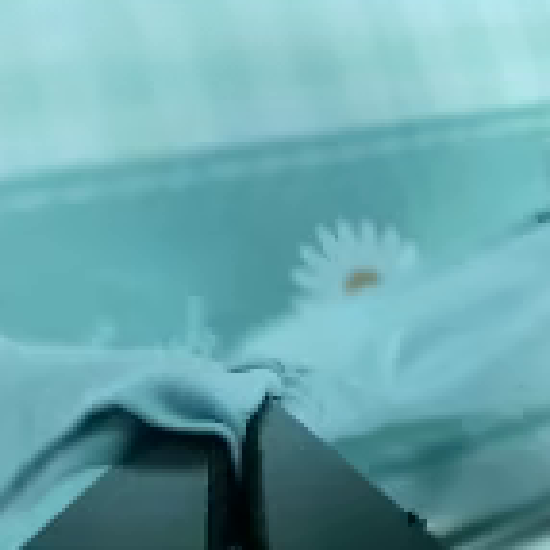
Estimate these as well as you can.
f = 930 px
Which of these is closer to the viewer: pixel <13, 136> or pixel <478, 55>?
=> pixel <13, 136>
From where this photo was taken, how far away is pixel <75, 132>? In centimeters, please.
=> 60.1 centimeters
Find out if pixel <525, 471> is farther than 40 centimeters from the camera
=> yep
Estimate how far from the lens pixel <455, 59> is. In centimeters, please.
=> 75.9 centimeters
Taking 30 centimeters as the threshold, is pixel <132, 167> beyond it from the camera?
=> yep
